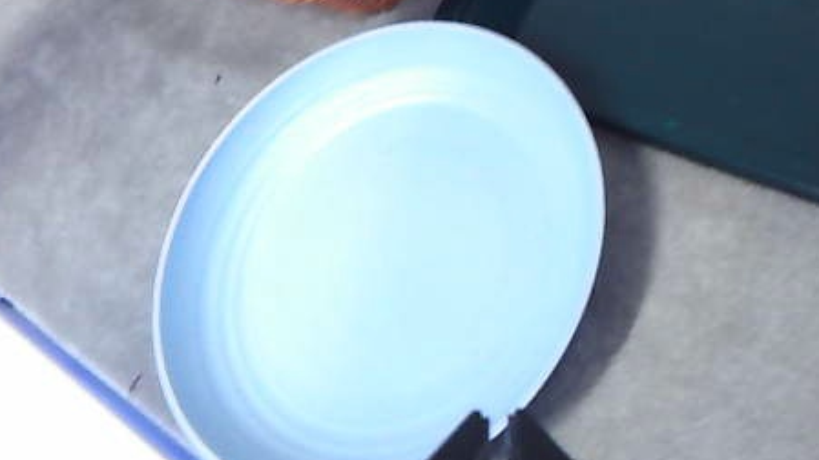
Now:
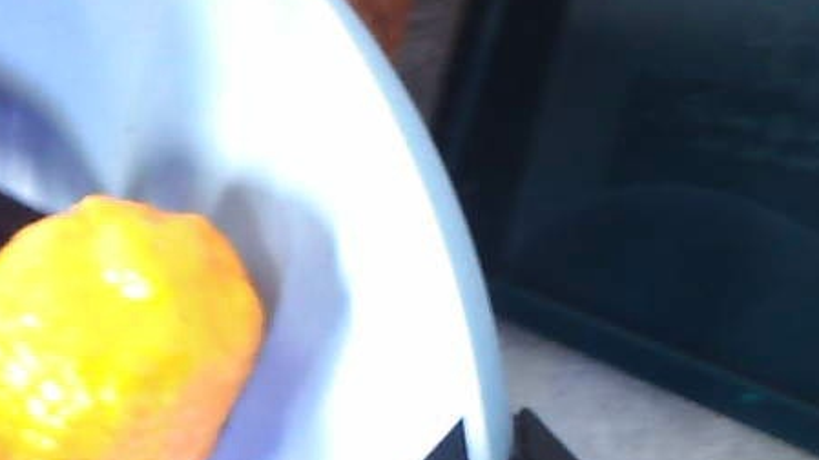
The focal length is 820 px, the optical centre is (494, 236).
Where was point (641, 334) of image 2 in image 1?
[602, 93]
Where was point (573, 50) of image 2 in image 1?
out of view
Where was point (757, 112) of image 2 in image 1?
out of view
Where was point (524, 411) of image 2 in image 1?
on the gripper
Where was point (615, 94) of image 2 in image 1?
out of view
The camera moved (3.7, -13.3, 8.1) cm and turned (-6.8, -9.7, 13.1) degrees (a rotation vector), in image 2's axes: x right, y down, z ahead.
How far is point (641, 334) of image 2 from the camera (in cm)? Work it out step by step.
In image 1: (602, 93)
Lens distortion: small
Corrected for the turn = (602, 93) rotated by (6.8, 9.7, -13.1) degrees = (703, -55)
Shift in y = -55 − 334 = -389 px
Pixels from centre = -55 − 236 = -291 px
Depth = (focal length × move down − pixels from centre × move ahead) ÷ shift = (820 × (-13.3) − (-291) × 8.1) ÷ (-389) = (-10906 − (-2357.1)) ÷ (-389) = -8548.9 ÷ (-389) = 22.0 cm
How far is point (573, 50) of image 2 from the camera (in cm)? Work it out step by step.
In image 1: out of view, so can't triangulate
Estimated depth ≈ 24.7 cm
